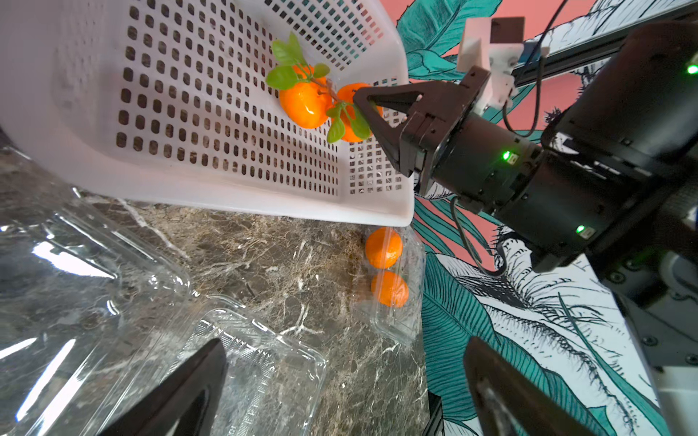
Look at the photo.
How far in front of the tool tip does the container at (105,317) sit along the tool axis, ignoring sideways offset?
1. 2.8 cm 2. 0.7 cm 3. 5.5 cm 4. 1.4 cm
3. 5.5 cm
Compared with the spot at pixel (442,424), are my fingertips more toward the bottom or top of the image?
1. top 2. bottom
1. top
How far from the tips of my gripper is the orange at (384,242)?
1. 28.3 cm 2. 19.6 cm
1. 28.3 cm
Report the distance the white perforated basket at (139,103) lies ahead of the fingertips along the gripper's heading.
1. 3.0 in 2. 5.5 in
2. 5.5 in
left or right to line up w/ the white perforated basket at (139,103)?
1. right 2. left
2. left
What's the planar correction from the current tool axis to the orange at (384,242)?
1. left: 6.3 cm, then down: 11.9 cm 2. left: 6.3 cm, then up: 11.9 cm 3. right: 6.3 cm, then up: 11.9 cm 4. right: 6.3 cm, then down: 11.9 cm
4. right: 6.3 cm, then down: 11.9 cm
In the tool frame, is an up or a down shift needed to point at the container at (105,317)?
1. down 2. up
1. down
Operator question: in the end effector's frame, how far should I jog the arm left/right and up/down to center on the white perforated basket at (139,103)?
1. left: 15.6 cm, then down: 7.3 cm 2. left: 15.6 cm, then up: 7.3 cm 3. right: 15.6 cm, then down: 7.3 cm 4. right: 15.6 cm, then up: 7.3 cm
2. left: 15.6 cm, then up: 7.3 cm
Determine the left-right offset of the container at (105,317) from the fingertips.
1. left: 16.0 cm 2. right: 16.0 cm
1. left: 16.0 cm
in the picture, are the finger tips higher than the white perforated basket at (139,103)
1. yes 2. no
2. no
